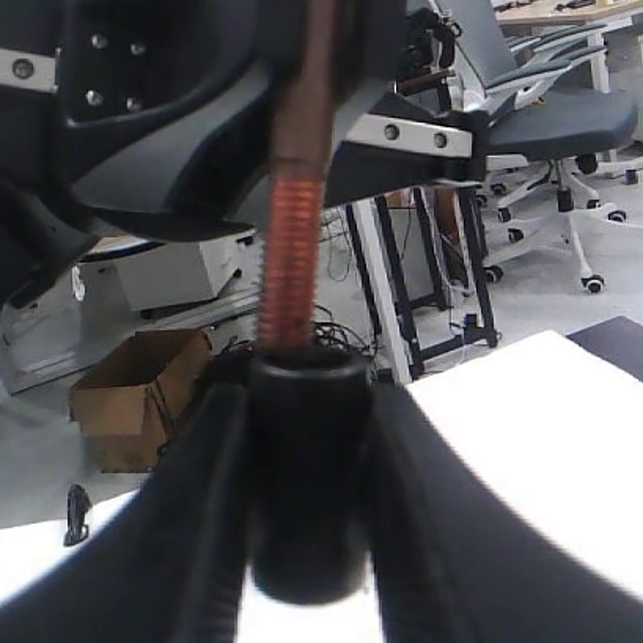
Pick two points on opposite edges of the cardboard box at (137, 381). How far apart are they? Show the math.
Actual size ≈ 41.3 cm
Edges: (99, 463), (161, 331)
Apparent size = √((161 - 99)² + (463 - 331)²) = 146 px
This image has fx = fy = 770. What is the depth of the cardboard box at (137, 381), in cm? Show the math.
Distance = focal length · actual size / apparent size = 770 · 41.3 / 146 = 217.8 cm
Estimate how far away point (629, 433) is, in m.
0.638
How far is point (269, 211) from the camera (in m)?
0.115
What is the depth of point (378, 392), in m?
0.114
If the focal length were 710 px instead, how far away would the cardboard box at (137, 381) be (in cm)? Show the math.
Distance = focal length · actual size / apparent size = 710 · 41.3 / 146 = 200.8 cm
